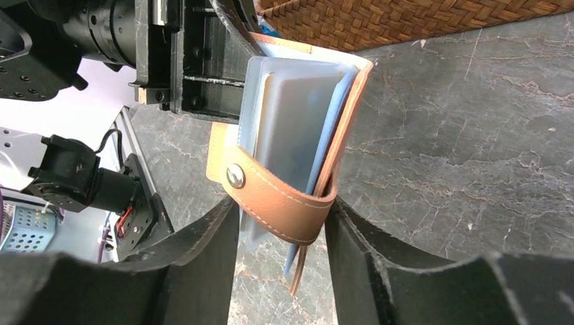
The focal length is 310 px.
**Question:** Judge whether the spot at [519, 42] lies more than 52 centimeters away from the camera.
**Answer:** no

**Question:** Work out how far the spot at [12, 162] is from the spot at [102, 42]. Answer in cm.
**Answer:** around 26.8 centimeters

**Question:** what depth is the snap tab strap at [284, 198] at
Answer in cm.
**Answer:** around 11.1 centimeters

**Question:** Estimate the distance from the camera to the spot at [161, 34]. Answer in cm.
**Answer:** around 17.6 centimeters

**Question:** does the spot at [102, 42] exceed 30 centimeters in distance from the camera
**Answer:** no

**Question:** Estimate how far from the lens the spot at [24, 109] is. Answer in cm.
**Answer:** around 62.2 centimeters

